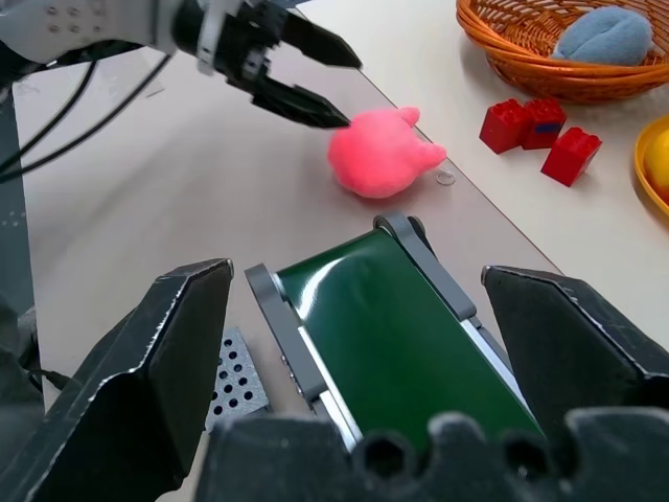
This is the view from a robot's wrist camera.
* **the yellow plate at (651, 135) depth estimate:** 39 centimetres.
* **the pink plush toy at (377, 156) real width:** 8 centimetres.
